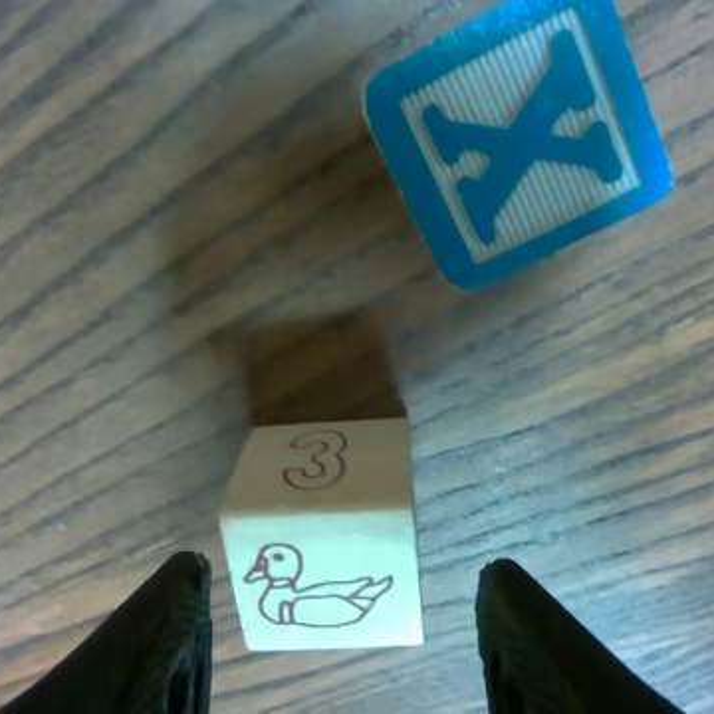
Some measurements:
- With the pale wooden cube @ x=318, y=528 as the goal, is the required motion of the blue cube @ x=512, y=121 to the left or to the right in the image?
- Left
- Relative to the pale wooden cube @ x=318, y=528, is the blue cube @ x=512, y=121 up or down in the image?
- Up
